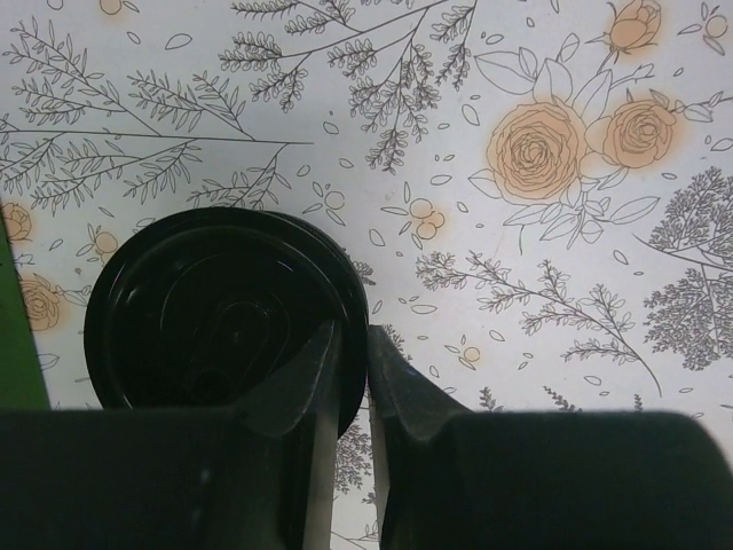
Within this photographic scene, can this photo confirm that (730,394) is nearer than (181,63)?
No

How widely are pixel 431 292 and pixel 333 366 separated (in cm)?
9.8

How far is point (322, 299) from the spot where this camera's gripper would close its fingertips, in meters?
0.015

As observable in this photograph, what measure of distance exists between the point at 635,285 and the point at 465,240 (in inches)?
3.06

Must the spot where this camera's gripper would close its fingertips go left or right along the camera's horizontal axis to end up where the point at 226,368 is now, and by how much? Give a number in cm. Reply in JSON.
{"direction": "left", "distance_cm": 4.4}

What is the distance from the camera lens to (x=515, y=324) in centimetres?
20.3

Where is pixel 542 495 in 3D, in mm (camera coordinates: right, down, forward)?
(12, 14, 30)

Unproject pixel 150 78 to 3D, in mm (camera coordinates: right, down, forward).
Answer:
(-85, -82, 182)

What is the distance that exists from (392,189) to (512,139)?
5.2 cm

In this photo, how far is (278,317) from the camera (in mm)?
156

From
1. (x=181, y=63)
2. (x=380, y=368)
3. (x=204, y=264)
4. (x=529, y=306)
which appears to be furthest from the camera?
(x=529, y=306)

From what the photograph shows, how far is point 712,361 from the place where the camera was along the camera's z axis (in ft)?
0.667

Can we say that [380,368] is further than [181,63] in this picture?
No

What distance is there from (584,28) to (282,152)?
127mm

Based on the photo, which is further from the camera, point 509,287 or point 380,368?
point 509,287

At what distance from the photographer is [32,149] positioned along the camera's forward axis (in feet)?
0.634

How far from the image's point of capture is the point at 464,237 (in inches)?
7.63

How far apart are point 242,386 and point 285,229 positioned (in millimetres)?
56

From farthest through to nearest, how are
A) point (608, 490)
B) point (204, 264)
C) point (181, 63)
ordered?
point (181, 63) > point (204, 264) > point (608, 490)

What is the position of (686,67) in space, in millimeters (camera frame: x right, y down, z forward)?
(126, -81, 170)

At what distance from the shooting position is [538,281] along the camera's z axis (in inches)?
7.77

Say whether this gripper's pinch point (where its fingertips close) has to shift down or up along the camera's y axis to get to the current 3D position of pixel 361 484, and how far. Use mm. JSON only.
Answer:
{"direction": "down", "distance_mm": 88}

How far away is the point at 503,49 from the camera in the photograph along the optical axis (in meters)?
0.172

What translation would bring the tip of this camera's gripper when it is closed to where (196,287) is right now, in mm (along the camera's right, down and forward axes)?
(-54, -15, 4)

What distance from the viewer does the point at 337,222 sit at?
0.195 metres

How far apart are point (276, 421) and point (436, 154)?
0.469 ft

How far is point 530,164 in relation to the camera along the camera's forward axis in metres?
0.184
